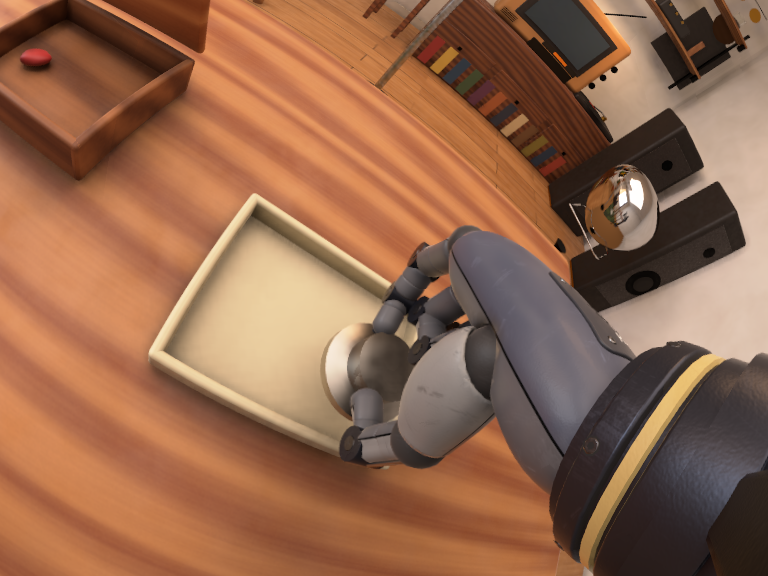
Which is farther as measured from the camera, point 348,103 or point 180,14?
point 348,103

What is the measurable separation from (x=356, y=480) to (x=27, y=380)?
213 millimetres

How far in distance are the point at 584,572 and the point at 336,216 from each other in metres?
2.40

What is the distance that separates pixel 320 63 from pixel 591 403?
0.44m

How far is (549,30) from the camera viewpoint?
198.4 centimetres

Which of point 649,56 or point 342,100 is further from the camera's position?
point 649,56

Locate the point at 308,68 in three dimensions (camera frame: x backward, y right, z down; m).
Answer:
(-0.354, -0.085, -0.248)

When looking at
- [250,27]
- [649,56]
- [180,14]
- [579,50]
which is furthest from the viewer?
[649,56]

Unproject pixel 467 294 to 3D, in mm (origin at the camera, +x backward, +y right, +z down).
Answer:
(-113, 26, 2)

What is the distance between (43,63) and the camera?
0.513 ft

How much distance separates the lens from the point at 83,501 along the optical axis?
0.394 feet

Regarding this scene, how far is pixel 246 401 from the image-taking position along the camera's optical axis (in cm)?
17.9

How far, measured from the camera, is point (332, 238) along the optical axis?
0.28m

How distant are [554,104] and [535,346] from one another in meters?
3.04

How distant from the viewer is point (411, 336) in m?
0.27

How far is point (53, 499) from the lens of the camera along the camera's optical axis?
0.359ft

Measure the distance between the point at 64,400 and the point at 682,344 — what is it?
9.93 inches

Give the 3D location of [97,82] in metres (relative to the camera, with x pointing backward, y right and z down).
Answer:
(-0.191, -0.226, -0.162)

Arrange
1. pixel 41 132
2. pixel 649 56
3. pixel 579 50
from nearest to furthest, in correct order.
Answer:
pixel 41 132, pixel 579 50, pixel 649 56

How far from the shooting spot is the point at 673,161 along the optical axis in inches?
79.77

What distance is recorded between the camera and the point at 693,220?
171.8 centimetres

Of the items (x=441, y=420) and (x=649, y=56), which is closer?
(x=441, y=420)

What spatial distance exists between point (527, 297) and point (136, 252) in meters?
0.22
